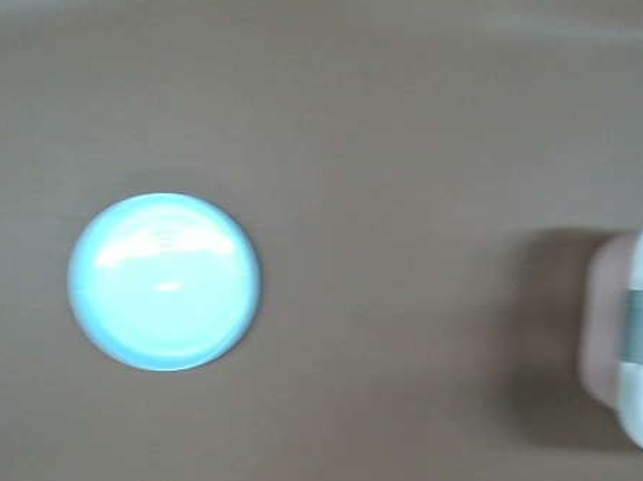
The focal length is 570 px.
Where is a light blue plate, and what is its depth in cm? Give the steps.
Pixel: (163, 272)
Endpoints: (69, 281), (259, 281)
Size in pixels = 259 - 69 = 190 px
True size ~ 19.8 cm
Distance = focal length * true size / size in pixels = 570 * 19.8 / 190 = 59.4 cm
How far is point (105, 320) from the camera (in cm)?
59.7
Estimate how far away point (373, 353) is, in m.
0.63
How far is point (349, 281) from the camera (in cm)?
62.5
